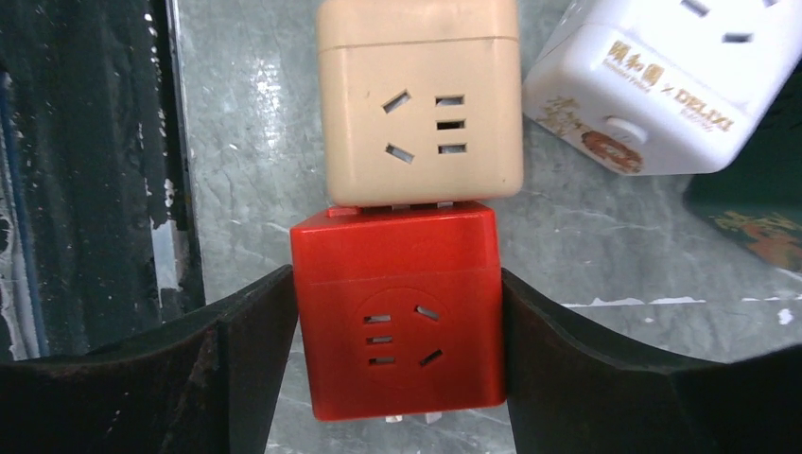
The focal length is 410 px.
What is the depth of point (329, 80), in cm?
10.9
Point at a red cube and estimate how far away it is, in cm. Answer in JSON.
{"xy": [397, 284], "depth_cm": 11.5}
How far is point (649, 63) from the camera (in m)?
0.107
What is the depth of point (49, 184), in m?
0.166
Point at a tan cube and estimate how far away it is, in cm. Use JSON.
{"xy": [421, 104], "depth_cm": 10.9}
